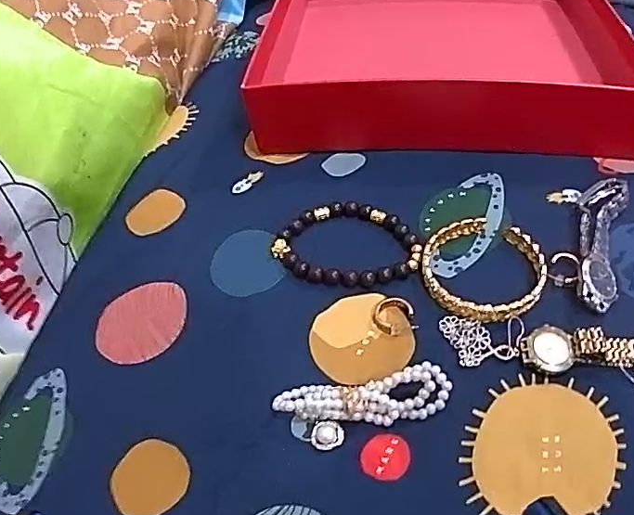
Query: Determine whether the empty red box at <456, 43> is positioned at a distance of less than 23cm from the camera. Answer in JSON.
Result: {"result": false}
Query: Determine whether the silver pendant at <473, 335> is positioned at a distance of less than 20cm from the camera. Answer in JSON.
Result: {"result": false}
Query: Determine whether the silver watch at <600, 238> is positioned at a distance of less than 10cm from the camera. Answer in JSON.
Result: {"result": false}
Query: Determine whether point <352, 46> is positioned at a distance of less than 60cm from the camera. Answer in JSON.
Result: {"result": true}
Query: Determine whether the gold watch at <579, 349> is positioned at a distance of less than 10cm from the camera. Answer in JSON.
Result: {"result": false}
